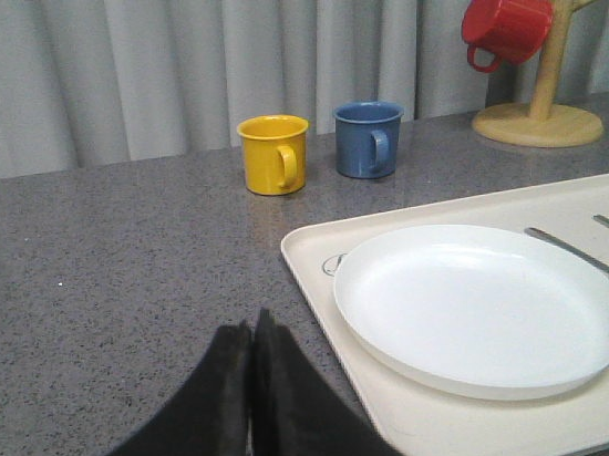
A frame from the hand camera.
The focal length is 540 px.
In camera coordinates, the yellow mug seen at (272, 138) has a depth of 55.9 centimeters.
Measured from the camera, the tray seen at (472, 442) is 29.5 centimeters away.
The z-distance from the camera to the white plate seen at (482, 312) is 38.7 centimeters.
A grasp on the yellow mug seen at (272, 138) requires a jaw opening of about 6.8 centimeters.
